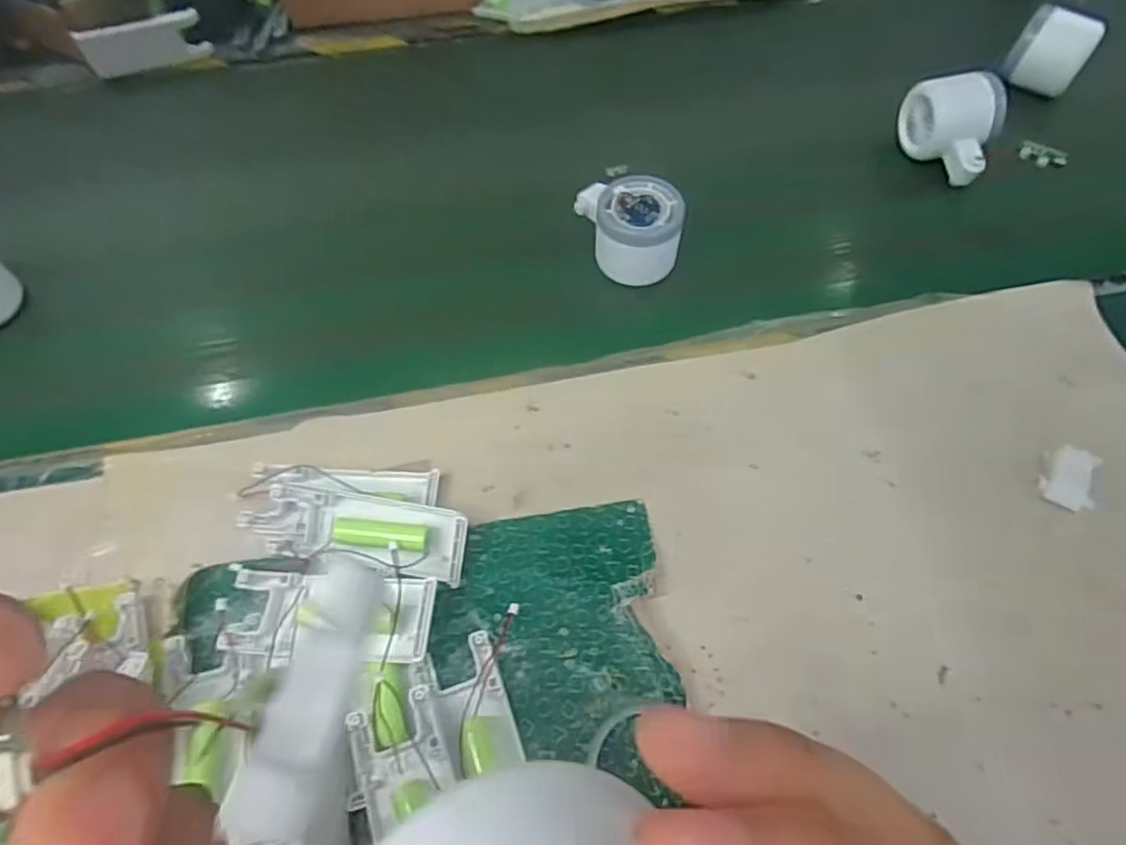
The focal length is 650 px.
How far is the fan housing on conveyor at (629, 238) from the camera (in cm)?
46.2
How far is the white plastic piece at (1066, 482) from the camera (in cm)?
37.1
